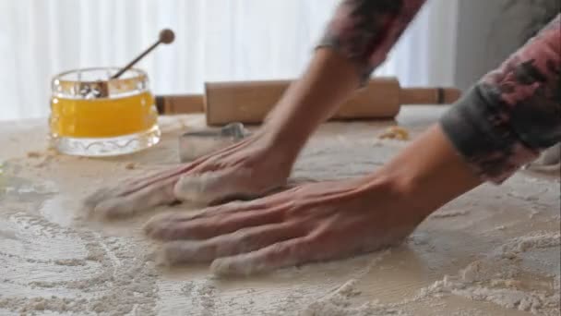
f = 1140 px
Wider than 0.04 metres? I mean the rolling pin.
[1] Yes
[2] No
1
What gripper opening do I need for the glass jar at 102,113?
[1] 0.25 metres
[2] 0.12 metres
2
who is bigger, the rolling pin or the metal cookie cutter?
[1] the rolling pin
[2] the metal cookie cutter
1
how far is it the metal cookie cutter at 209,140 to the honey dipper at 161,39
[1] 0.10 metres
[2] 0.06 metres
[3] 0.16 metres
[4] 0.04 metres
3
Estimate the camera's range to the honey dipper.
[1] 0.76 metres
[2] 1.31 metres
2
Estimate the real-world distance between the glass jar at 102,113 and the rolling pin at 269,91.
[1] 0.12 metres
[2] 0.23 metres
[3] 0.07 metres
2
